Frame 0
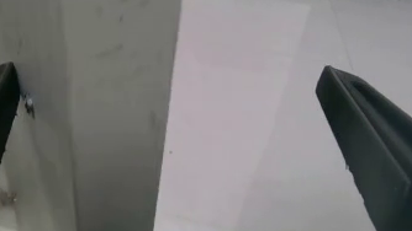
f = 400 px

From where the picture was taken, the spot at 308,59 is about 1.20 meters away.
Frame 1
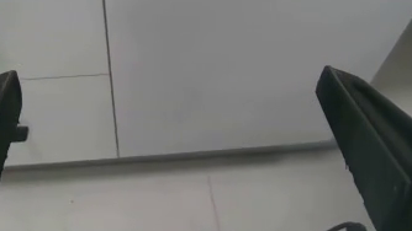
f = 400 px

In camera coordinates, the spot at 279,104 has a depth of 0.64 meters.
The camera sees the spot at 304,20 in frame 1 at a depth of 0.51 meters.
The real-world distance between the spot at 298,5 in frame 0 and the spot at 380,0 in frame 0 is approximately 0.31 meters.
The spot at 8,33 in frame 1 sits 0.43 meters from the camera.
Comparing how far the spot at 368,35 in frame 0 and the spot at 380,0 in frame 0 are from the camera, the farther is the spot at 380,0 in frame 0.
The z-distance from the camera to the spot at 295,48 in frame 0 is 1.24 meters.
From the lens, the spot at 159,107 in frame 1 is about 0.59 meters away.
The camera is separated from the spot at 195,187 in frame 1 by 0.78 meters.
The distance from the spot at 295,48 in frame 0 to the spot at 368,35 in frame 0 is 0.27 meters.
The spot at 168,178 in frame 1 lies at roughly 0.78 meters from the camera.
